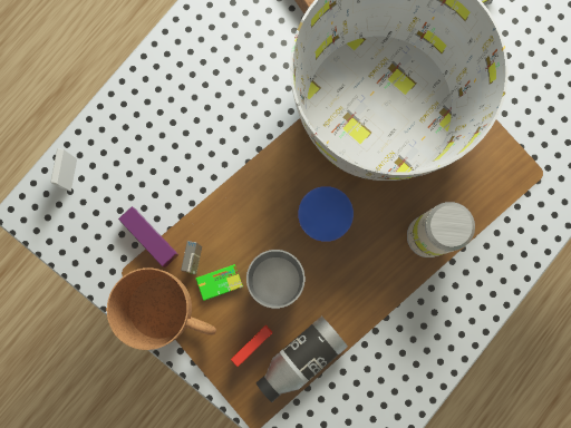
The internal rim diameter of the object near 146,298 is 3.5 inches.
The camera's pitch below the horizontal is 83°.
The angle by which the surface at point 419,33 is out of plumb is 10°.
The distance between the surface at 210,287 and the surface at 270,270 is 3.0 inches.
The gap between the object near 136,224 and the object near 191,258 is 0.6 inches.
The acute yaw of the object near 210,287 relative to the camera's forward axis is 67°.
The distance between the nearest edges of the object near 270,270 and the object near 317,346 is 1.4 inches.
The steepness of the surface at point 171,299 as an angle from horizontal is 0°.
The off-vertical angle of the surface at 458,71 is 10°.
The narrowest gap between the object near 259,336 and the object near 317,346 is 0.9 inches.
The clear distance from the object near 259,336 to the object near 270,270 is 0.9 inches.
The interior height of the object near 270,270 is 3.3 inches.
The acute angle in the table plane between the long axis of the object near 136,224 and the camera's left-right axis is 47°.
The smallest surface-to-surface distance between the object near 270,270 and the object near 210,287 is 0.4 inches.
